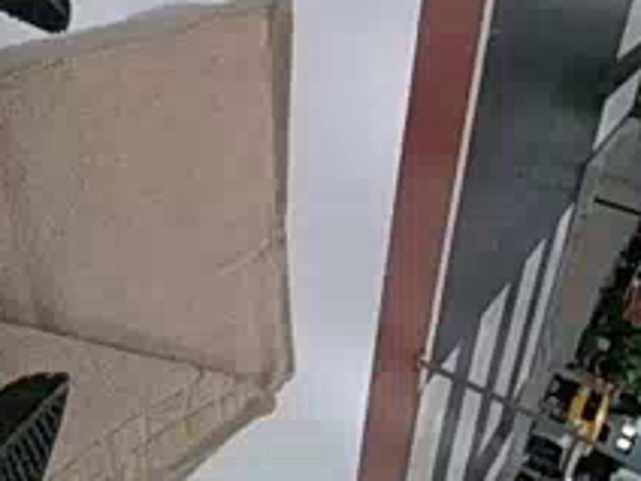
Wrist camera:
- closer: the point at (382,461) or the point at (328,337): The point at (328,337).
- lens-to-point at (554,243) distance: 20.1 feet.
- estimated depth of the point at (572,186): 19.8 feet.
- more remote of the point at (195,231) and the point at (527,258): The point at (527,258).
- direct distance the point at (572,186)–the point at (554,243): 1.8 feet.
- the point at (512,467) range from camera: 26.3 feet.
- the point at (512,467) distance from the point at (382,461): 15.9 feet.
